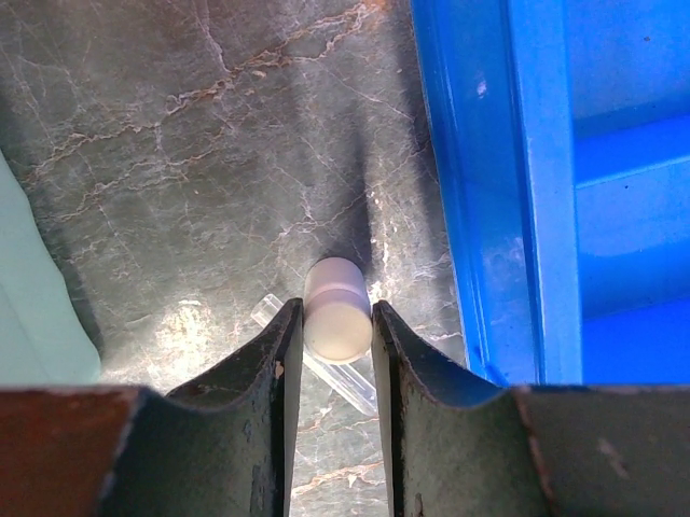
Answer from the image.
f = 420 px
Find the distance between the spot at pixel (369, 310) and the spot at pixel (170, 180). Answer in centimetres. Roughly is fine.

It's about 9 cm.

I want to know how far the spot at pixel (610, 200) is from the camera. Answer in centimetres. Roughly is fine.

It's roughly 17 cm from the lens.

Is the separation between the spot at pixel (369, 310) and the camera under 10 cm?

No.

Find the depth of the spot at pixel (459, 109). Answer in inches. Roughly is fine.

Approximately 5 in.

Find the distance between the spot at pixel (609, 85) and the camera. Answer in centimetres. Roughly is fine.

It's about 16 cm away.

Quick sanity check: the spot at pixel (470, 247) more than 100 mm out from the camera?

Yes.

